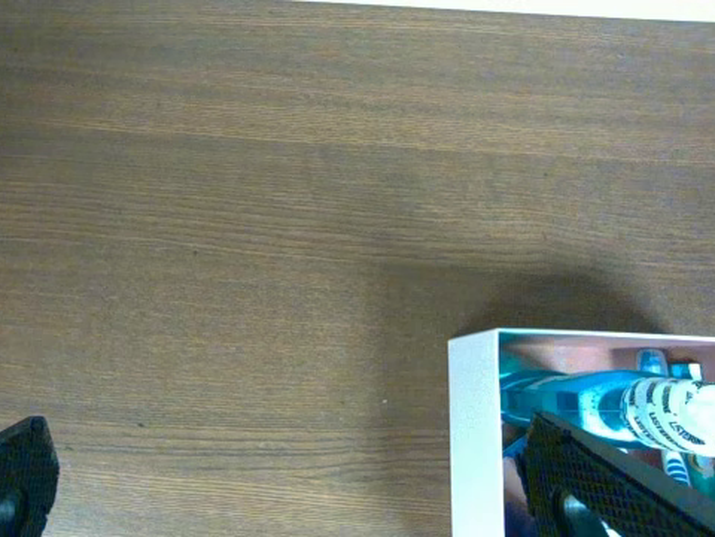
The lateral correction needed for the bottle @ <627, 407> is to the right.
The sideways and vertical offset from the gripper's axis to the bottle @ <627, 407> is 0.163 m right and 0.091 m down.
